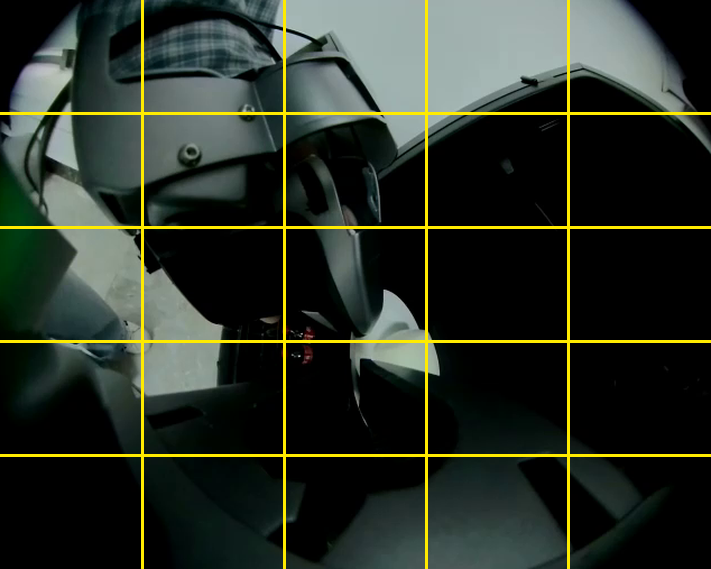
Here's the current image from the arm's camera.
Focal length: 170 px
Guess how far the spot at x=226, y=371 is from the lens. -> 0.467 m.
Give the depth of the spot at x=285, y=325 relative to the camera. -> 0.472 m.
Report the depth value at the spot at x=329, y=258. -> 0.089 m.
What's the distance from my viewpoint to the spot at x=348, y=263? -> 0.090 m.
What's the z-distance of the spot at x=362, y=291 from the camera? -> 0.098 m.
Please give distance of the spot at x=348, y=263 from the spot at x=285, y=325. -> 0.451 m.
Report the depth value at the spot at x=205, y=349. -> 0.465 m.
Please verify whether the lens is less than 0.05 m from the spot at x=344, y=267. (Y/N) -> N.
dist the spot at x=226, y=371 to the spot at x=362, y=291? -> 0.651 m.
